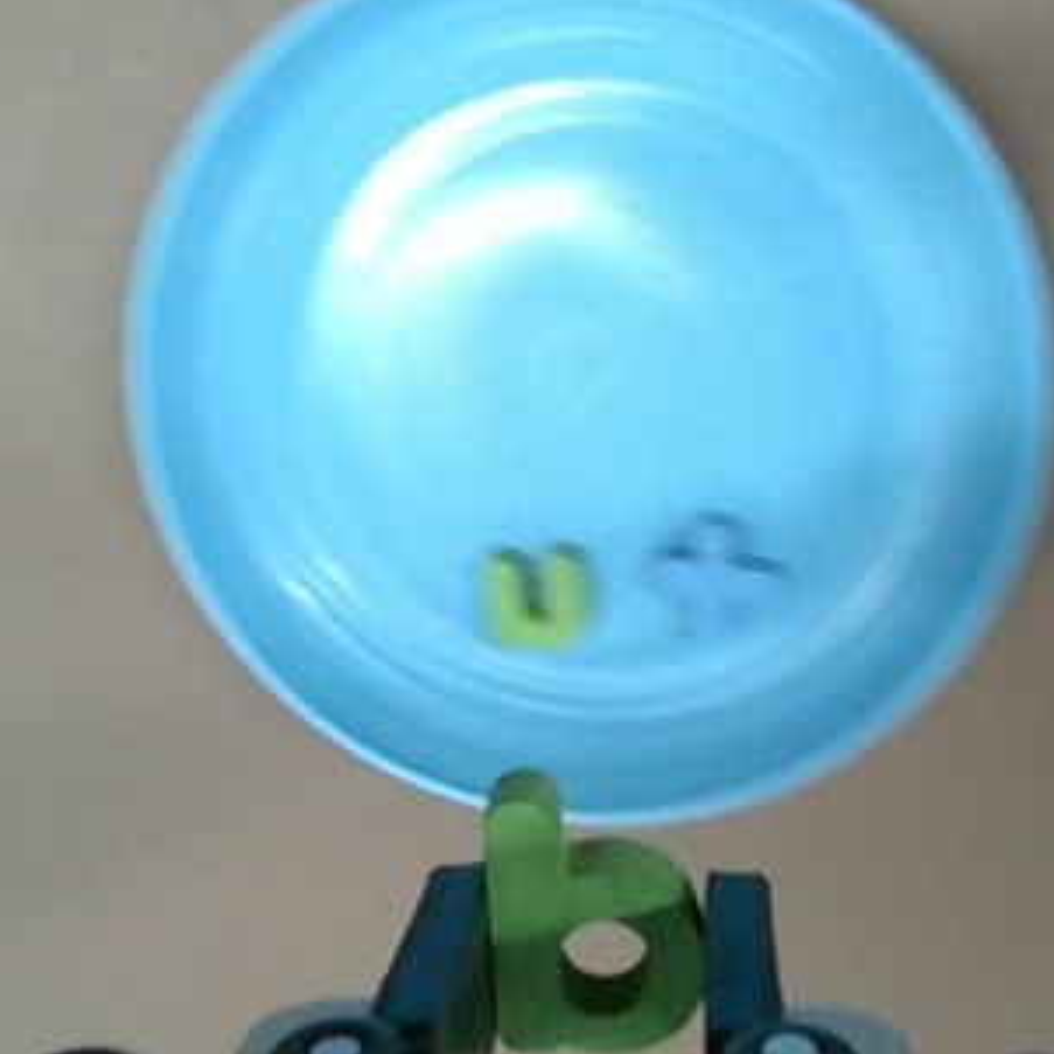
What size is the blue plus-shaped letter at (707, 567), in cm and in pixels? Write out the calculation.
Actual span: about 2.3 cm
Edges: (684, 540), (747, 615)
Apparent span = sqrt((747 - 684)^2 + (615 - 540)^2) = 98 px
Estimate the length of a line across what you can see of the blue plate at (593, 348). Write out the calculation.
Actual span: about 19.9 cm
Edges: (135, 294), (1051, 442)
Apparent span = sqrt((1051 - 135)^2 + (442 - 294)^2) = 928 px
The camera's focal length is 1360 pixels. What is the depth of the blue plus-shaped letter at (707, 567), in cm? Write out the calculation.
Depth = focal length * actual span / apparent span = 1360 * 2.3 / 98 = 31.9 cm
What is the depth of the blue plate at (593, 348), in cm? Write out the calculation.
Depth = focal length * actual span / apparent span = 1360 * 19.9 / 928 = 29.2 cm
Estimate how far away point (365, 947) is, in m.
0.365
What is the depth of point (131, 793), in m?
0.356
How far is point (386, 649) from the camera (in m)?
0.331
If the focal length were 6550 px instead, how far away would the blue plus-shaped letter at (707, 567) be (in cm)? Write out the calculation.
Depth = focal length * actual span / apparent span = 6550 * 2.3 / 98 = 153.7 cm
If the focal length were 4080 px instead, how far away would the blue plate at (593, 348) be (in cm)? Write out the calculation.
Depth = focal length * actual span / apparent span = 4080 * 19.9 / 928 = 87.5 cm
